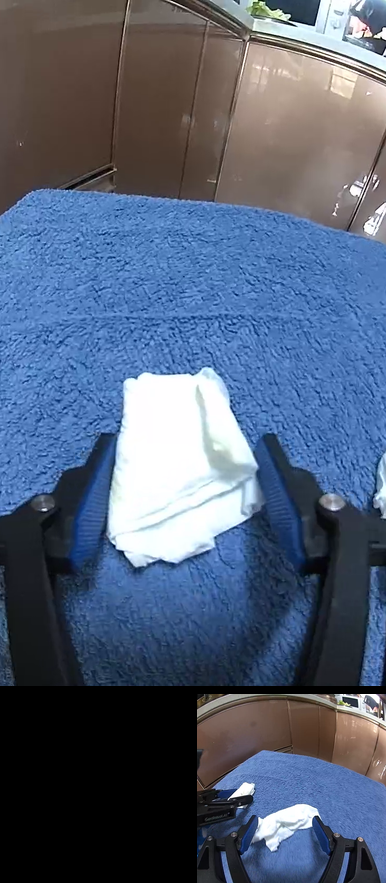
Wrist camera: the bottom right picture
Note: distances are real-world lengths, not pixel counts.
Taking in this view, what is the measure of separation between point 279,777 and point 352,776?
0.679ft

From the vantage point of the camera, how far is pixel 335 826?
132mm

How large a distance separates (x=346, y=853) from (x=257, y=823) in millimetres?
147

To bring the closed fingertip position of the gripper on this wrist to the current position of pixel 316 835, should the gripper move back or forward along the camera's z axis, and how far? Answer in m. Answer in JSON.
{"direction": "back", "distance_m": 0.032}

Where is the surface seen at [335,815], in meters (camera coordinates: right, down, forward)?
(0.082, 0.049, 0.146)

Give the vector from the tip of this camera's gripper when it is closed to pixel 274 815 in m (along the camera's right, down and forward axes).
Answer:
(-0.018, -0.002, 0.004)

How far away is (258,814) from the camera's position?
6.19 inches

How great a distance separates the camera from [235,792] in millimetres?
181

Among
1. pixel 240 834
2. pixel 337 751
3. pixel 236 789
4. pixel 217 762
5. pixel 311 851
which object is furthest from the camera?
pixel 337 751

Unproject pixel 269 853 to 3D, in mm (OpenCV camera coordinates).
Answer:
(-32, 98, 107)

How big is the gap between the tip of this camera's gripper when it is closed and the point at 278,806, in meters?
0.04

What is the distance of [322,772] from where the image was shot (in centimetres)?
23.4

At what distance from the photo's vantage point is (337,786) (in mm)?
195

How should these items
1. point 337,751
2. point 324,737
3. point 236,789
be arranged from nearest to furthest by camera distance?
point 236,789
point 324,737
point 337,751

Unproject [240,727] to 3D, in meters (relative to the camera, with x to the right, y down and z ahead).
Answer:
(-0.217, -0.274, 0.281)

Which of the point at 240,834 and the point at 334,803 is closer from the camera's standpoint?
the point at 240,834

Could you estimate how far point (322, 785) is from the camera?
0.20 meters

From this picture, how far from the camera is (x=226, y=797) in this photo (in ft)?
0.55

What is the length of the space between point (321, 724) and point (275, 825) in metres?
0.77

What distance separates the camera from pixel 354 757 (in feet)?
2.32

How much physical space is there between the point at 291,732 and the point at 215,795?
0.51 m

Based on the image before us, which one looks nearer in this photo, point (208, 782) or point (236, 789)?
point (236, 789)

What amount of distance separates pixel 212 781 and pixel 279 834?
434 mm

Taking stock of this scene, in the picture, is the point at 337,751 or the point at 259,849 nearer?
the point at 259,849

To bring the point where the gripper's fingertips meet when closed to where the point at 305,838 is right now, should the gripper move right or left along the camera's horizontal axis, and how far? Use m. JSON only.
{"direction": "right", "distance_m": 0.030}

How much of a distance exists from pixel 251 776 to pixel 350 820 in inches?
10.46

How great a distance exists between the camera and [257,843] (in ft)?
0.39
